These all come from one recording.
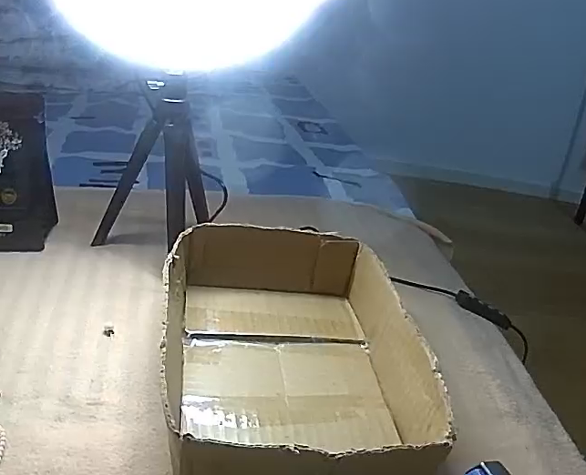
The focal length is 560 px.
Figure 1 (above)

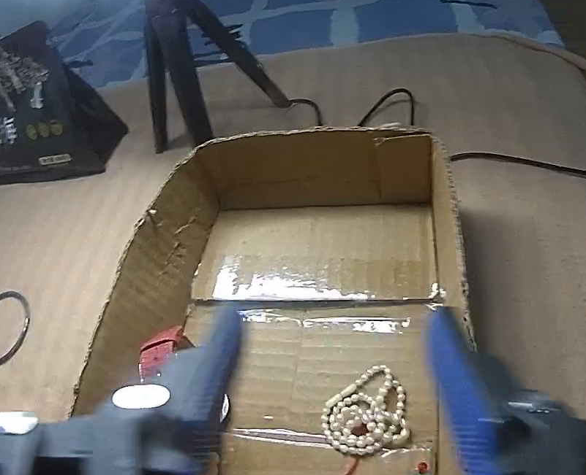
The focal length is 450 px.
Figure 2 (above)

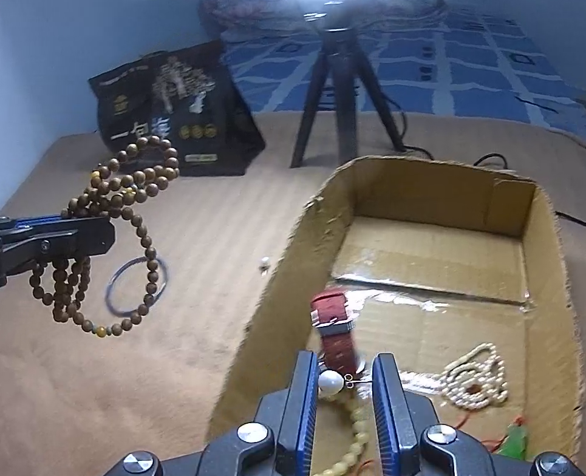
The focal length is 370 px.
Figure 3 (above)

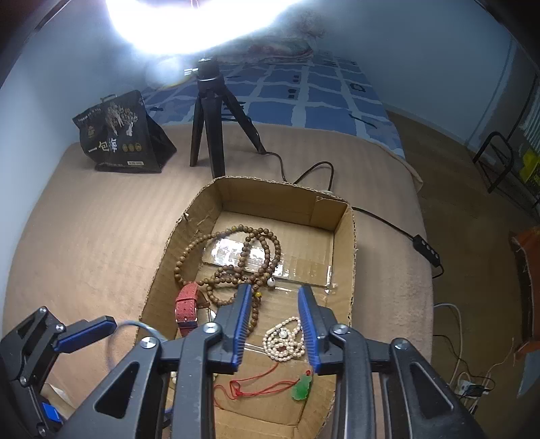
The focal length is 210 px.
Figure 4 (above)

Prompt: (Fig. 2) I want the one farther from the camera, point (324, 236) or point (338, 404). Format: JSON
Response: {"answer": "point (324, 236)"}

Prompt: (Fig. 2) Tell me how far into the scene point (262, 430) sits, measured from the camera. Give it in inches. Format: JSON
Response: {"answer_in": 8.9}

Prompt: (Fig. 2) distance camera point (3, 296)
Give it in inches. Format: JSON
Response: {"answer_in": 13.5}

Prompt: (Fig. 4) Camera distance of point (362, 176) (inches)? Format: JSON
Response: {"answer_in": 12.8}

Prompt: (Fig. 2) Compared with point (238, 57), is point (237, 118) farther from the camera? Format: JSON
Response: {"answer": true}

